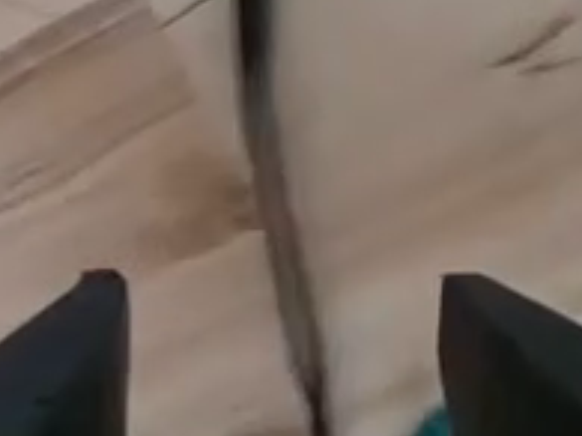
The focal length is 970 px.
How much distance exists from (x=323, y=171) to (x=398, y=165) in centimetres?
1.3

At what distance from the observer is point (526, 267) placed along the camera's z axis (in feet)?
0.575

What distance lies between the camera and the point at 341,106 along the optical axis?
0.532 ft

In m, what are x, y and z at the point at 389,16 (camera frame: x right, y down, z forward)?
(0.016, -0.033, 0.159)

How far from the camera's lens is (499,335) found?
0.284ft

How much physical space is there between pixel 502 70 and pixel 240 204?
49 mm

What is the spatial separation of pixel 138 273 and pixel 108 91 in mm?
33

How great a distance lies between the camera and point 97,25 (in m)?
0.158

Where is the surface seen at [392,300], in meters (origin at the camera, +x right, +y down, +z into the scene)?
(0.017, 0.014, 0.173)

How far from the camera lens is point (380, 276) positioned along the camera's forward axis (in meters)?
0.171

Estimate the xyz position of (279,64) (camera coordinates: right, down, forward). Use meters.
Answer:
(-0.002, -0.025, 0.159)

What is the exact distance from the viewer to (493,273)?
0.175 m

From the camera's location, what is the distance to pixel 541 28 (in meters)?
0.161

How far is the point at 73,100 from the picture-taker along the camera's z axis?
0.533ft

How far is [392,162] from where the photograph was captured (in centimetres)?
16.6

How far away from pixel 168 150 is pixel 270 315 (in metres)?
0.034
